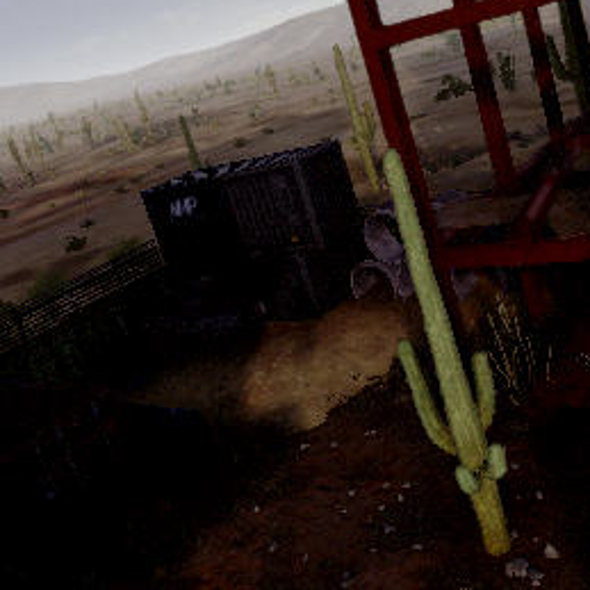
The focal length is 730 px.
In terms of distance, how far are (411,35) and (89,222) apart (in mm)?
64008

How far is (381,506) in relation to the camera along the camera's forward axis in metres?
13.4

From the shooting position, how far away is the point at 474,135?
59437mm

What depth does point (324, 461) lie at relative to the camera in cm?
1568

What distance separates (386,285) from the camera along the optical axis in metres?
22.5

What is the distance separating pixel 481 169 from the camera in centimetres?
3408

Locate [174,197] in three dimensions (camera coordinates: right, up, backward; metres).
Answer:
(-3.61, 3.19, -23.12)

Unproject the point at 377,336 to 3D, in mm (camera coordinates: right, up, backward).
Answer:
(2263, -966, -19589)

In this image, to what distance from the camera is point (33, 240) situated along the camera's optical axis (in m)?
72.9

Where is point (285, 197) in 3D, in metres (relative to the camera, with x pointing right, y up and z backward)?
(-0.18, 2.91, -20.88)

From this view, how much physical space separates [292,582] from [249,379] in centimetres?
748

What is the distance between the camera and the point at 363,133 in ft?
147

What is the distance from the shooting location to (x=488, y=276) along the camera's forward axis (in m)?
20.8

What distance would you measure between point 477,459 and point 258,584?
4.39 m

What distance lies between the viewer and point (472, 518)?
1221cm
